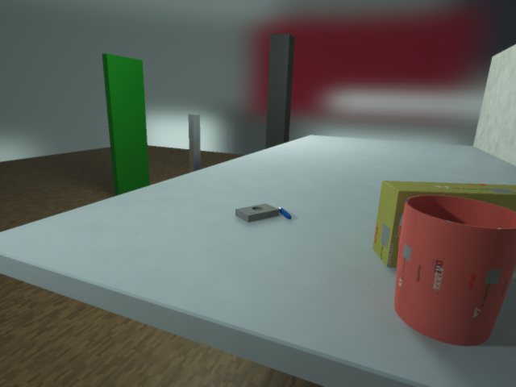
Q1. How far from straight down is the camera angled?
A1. 74 deg

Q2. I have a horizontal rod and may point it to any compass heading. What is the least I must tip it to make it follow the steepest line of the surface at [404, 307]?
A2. 85 deg

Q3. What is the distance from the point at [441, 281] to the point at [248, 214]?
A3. 11.8 in

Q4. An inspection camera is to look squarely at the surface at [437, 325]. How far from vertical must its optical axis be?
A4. 85 deg

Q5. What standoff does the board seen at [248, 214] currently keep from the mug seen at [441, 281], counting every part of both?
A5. 8.5 in

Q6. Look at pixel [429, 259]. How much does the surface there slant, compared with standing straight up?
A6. 2 deg

